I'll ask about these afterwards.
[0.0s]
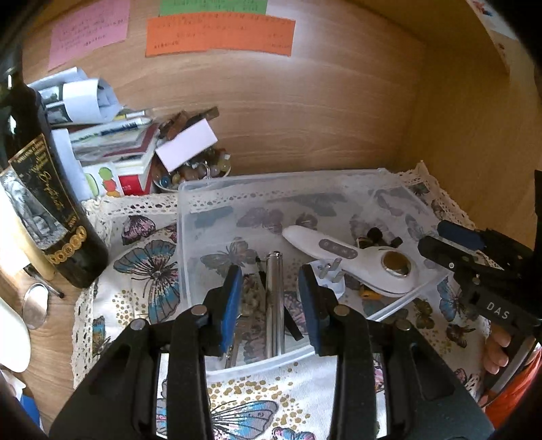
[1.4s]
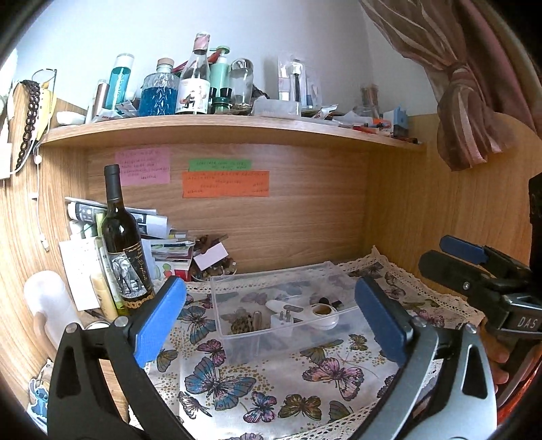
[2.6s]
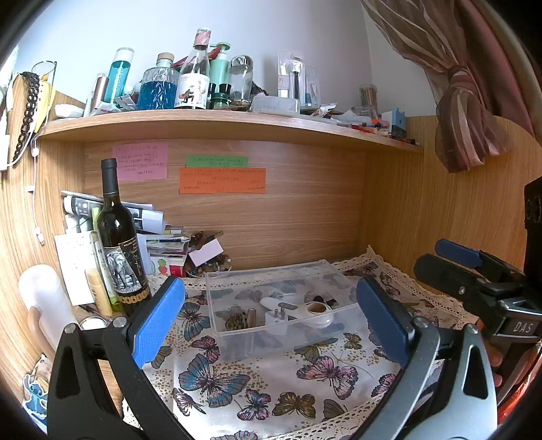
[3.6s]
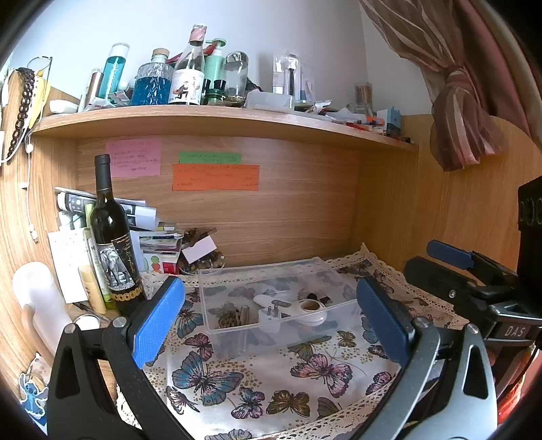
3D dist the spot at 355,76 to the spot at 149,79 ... 60.1 cm.
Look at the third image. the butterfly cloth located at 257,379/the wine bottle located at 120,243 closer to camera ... The butterfly cloth.
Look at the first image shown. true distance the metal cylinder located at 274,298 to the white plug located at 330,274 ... 5.1 cm.
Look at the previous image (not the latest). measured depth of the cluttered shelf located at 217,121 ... 24.7 cm.
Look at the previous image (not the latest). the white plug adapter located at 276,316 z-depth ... 31.6 cm.
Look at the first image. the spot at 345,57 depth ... 24.9 cm.
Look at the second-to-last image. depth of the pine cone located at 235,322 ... 31.3 cm.
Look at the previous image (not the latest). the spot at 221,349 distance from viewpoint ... 23.4 cm.
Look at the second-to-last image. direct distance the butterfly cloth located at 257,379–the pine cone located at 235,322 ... 11.2 cm.
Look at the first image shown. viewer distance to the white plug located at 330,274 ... 16.7 cm.
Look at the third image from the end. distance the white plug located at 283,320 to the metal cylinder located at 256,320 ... 4.9 cm.
